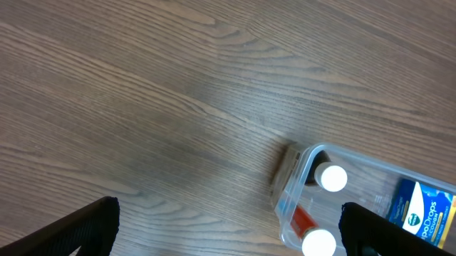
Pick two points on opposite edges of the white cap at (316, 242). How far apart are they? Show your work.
Real size: about 3.3 cm
Opposite edges: (303, 242), (335, 242)
Size in pixels = 335 - 303 = 32 px
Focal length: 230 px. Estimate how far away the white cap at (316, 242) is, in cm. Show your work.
Distance from the camera = focal length * real size / size in pixels = 230 * 3.3 / 32 = 23.7 cm
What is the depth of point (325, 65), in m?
0.361
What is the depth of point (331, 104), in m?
0.366
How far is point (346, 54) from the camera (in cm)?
36.2
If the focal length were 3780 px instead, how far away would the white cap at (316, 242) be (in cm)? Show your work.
Distance from the camera = focal length * real size / size in pixels = 3780 * 3.3 / 32 = 389.8 cm
